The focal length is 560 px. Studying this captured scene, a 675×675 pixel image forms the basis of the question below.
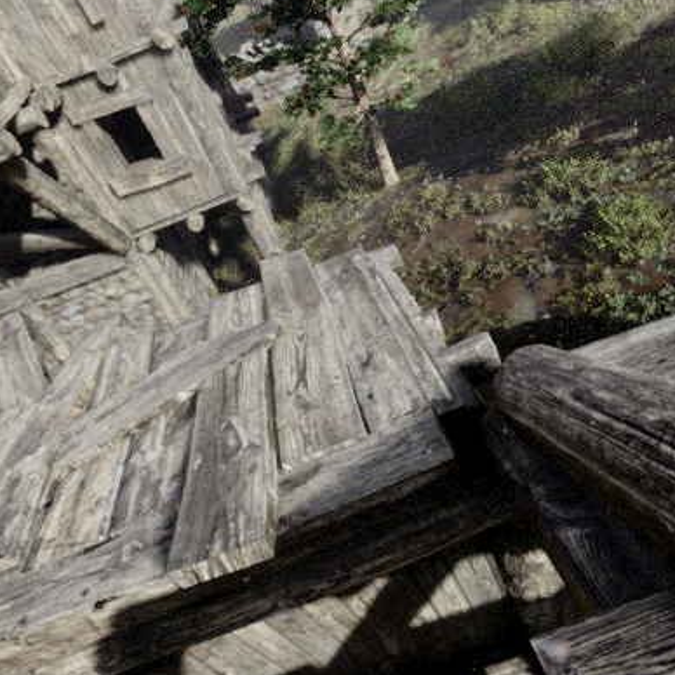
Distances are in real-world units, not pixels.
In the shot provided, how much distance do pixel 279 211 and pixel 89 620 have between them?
45.3 ft

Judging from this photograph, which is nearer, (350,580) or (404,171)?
(350,580)

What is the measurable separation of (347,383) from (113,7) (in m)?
7.94

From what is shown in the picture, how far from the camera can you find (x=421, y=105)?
15980 millimetres

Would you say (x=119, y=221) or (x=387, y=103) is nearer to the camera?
(x=119, y=221)

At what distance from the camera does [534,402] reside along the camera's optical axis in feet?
7.24

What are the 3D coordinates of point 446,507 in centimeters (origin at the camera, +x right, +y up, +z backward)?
(56, -88, -287)

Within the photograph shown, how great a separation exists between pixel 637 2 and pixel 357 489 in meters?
15.8

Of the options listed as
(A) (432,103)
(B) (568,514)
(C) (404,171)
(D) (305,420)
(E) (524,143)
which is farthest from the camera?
(A) (432,103)

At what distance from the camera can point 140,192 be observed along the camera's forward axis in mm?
9916

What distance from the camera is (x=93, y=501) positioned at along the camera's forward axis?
3.20 metres

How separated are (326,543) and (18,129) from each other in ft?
24.9

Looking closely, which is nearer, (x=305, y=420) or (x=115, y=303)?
(x=305, y=420)

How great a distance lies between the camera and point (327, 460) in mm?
2849

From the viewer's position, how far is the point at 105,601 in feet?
8.85

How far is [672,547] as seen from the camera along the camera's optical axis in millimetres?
1392

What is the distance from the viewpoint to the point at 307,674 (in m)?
4.09

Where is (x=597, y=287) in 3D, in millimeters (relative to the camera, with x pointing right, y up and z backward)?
(3720, 694, -8153)

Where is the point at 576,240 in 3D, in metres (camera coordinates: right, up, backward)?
(3.86, 1.54, -9.22)

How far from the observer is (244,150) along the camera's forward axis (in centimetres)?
1182

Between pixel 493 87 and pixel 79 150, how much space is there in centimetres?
989

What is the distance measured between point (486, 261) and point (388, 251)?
535 centimetres

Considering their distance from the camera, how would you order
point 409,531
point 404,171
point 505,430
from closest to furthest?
point 505,430, point 409,531, point 404,171
